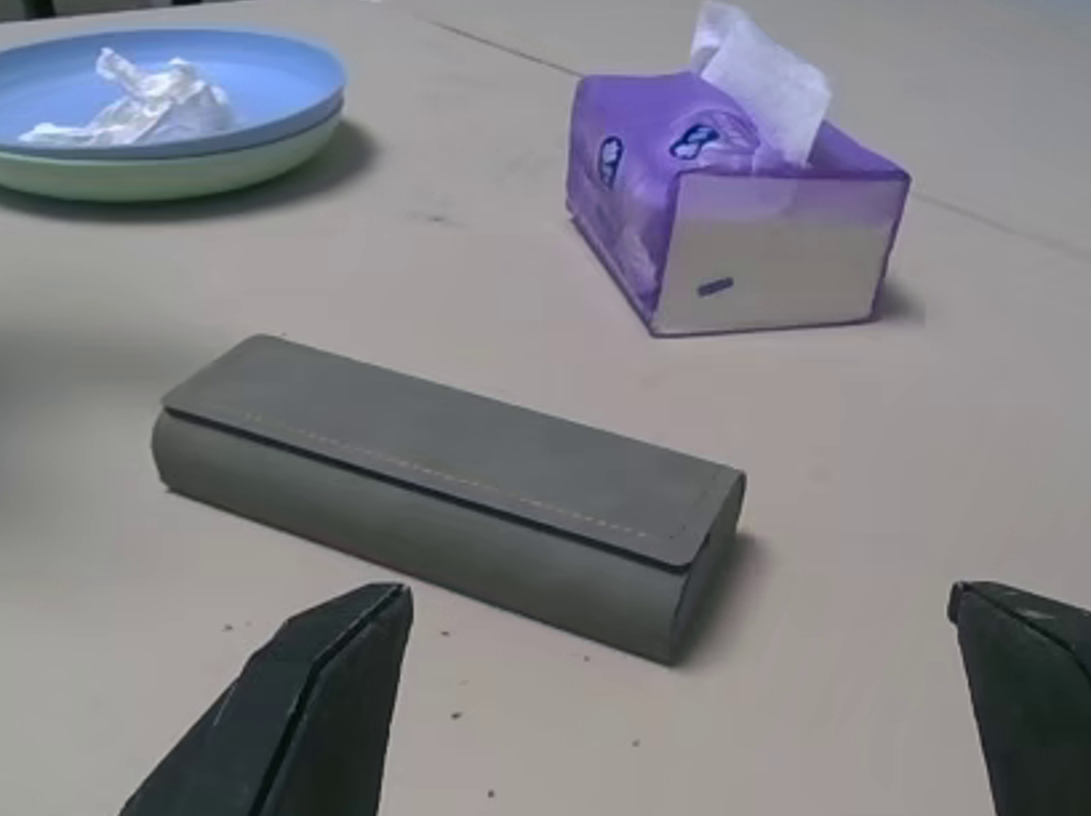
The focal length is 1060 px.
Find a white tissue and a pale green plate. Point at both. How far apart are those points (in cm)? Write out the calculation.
White tissue: pixel (777, 86), depth ≈ 38.0 cm
Pale green plate: pixel (70, 174), depth ≈ 43.3 cm
Difference across the image ≈ 28.0 cm
Depth difference = 43.3 − 38.0 = 5.3 cm
Total distance = √(difference across the image² + depth difference²) = √(28.0² + 5.3²) = 28.5 cm
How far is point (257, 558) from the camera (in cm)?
27.1
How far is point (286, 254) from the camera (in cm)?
42.2
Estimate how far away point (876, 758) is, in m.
0.233
